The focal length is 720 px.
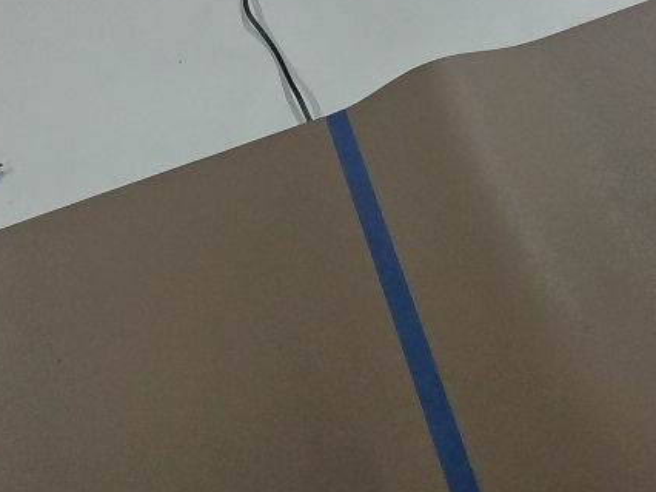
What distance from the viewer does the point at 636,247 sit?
0.273 meters

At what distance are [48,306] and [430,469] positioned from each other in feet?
0.592

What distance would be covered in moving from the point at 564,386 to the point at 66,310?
21.0cm

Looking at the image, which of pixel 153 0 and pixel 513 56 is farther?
pixel 153 0

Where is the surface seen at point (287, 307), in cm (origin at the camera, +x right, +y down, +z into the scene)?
(-1.7, 2.5, 29.7)

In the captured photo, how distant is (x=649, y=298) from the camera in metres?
0.264

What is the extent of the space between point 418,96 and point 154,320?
151 millimetres

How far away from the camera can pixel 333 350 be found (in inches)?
11.23

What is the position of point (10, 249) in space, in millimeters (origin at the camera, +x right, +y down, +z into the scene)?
(-147, 1, 343)

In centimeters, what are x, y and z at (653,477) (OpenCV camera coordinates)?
(10.9, 7.8, 23.9)

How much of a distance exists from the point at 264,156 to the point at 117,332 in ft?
0.326

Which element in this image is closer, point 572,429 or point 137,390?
point 572,429

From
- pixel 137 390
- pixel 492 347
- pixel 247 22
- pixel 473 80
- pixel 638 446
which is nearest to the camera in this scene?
pixel 638 446

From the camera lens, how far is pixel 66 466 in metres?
0.292

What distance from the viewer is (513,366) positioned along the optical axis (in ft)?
0.870

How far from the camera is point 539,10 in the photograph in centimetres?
46.3

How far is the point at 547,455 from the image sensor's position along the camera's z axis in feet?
0.821

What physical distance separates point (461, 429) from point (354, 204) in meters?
0.104

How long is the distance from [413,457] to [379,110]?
15.2cm

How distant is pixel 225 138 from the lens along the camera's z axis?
18.67 inches

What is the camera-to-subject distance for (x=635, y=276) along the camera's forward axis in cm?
26.8

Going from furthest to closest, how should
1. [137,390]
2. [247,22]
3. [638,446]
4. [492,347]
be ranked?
[247,22], [137,390], [492,347], [638,446]
